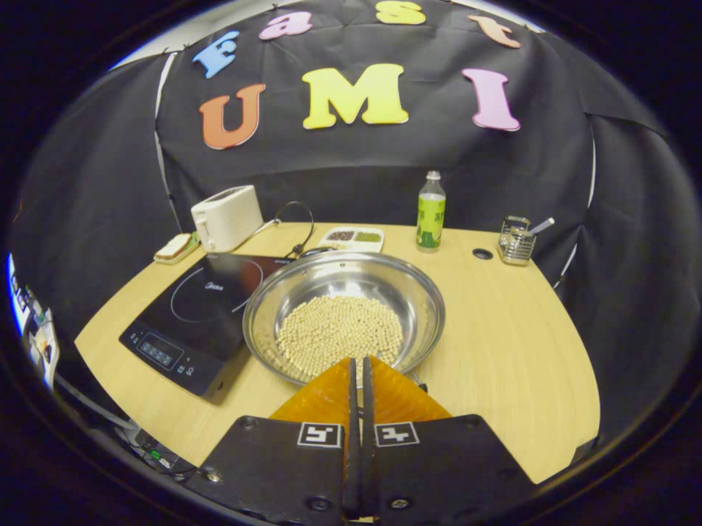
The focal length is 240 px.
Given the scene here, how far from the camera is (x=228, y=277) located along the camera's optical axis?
40.7cm

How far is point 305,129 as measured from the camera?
693 millimetres

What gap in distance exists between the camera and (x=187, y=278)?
0.402 meters

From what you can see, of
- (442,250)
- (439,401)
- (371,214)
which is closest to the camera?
(439,401)

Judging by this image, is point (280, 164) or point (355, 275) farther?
point (280, 164)

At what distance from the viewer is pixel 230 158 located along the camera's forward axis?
746 millimetres

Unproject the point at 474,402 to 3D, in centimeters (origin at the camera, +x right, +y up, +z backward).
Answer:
(15.4, -19.8, -21.6)

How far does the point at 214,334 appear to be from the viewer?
28.4cm

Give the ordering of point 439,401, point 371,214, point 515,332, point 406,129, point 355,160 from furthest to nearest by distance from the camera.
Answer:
point 371,214, point 355,160, point 406,129, point 515,332, point 439,401

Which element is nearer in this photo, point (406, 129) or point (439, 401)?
point (439, 401)

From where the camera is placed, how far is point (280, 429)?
61 mm

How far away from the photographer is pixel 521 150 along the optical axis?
0.556m

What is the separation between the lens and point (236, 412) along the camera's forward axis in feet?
0.709

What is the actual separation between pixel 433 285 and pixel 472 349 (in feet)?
0.417

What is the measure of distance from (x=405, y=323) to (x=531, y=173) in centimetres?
77.2

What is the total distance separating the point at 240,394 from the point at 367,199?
2.437 ft

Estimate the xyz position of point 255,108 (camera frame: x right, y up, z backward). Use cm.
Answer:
(-35.2, 64.5, -62.9)

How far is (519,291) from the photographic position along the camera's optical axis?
15.28 inches

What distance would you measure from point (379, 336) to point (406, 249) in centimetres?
31.3

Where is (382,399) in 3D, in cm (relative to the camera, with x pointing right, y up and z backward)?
(1.5, -7.4, -9.4)

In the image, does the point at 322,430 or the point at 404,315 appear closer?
the point at 322,430

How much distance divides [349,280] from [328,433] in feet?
1.104

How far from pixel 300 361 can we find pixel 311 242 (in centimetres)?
41.4
